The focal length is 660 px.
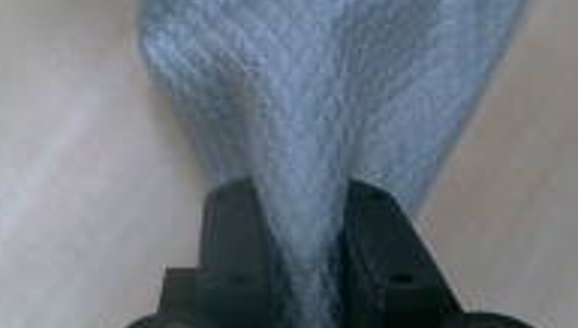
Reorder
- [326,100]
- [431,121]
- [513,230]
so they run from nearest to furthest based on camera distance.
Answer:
[326,100]
[431,121]
[513,230]

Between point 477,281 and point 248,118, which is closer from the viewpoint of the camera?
point 248,118

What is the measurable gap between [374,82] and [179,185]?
4.2 cm

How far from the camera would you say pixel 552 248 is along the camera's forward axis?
5.21 inches

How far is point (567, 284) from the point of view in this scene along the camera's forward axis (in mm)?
131

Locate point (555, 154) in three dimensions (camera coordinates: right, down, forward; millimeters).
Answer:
(54, -2, 138)

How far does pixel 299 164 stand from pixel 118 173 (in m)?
0.046

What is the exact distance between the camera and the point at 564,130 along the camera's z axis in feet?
0.458

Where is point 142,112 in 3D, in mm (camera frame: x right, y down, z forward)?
(-28, -10, 123)

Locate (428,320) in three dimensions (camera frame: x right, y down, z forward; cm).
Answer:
(1.5, 1.7, 7.3)

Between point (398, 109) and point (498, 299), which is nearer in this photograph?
point (398, 109)

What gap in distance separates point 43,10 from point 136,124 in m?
0.029

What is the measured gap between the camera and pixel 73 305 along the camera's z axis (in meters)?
0.112

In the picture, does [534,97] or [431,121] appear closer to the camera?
[431,121]

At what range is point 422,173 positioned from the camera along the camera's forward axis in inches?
4.22

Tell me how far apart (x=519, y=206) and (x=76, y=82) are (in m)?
0.090

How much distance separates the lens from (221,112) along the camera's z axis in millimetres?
97

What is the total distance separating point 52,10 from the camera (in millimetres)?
125

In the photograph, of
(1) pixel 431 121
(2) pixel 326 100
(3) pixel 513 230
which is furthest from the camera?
(3) pixel 513 230

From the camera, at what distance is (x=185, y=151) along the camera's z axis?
123 mm

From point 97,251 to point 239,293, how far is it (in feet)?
0.167

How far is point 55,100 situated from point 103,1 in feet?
0.073

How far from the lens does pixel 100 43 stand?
12.5 centimetres
